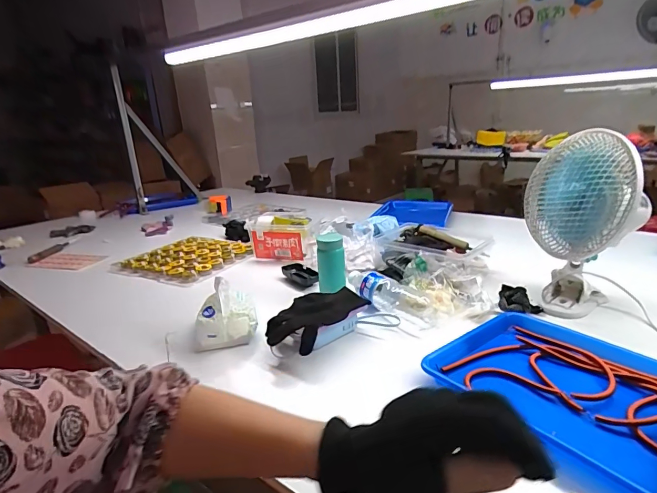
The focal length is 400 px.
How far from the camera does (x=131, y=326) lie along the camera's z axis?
1.086 m

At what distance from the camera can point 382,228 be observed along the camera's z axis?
3.767ft

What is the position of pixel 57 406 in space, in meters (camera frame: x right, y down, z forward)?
(-0.166, 0.098, 0.248)

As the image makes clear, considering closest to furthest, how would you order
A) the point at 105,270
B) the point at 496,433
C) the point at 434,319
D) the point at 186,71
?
the point at 496,433
the point at 434,319
the point at 105,270
the point at 186,71

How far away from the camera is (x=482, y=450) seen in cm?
23.8

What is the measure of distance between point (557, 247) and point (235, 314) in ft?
1.908

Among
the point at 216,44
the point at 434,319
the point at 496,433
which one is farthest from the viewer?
the point at 216,44

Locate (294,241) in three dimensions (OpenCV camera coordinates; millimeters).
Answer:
(-90, -12, 1068)

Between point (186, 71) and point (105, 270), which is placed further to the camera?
point (186, 71)

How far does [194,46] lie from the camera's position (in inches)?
50.67

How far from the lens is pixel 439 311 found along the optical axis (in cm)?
71.5

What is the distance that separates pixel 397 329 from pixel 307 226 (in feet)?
1.448

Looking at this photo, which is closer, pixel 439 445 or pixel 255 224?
pixel 439 445

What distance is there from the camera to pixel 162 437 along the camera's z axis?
304mm

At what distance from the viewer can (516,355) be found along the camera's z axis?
0.603m

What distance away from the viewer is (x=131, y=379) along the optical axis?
32.8 cm

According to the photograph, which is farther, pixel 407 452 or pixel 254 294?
pixel 254 294

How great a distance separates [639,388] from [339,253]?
20.79 inches

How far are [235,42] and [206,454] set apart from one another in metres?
1.181

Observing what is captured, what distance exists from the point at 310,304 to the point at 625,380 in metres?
0.464

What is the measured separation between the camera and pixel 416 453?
25.2 centimetres

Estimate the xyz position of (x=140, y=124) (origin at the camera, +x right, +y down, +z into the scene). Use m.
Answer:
(-0.721, -0.467, 1.561)

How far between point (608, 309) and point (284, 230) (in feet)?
2.432
